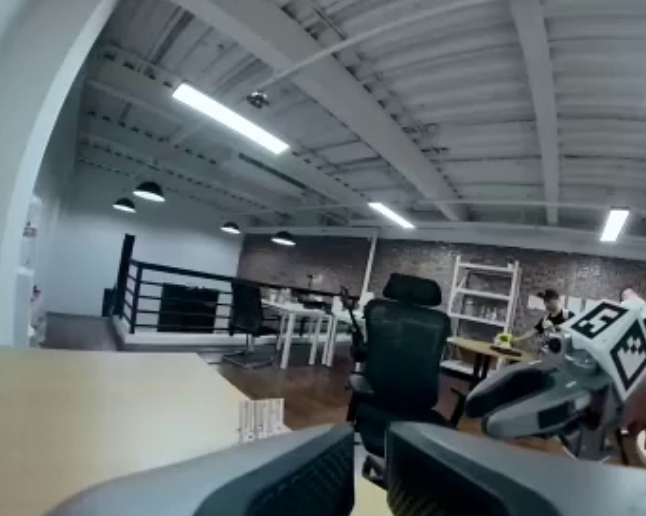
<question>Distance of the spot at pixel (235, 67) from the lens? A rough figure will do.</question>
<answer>8 ft.</answer>
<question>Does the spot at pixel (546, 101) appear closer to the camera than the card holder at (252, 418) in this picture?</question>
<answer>No.</answer>
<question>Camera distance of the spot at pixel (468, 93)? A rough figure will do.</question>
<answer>7 ft.</answer>
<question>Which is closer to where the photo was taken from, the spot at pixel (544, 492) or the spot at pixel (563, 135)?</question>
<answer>The spot at pixel (544, 492).</answer>
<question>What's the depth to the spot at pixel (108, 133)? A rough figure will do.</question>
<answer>13 ft.</answer>
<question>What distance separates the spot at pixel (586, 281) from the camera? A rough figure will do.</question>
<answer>11 ft.</answer>
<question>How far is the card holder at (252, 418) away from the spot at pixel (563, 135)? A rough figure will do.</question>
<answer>11 ft.</answer>
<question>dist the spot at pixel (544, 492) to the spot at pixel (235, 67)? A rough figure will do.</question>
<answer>11 ft.</answer>
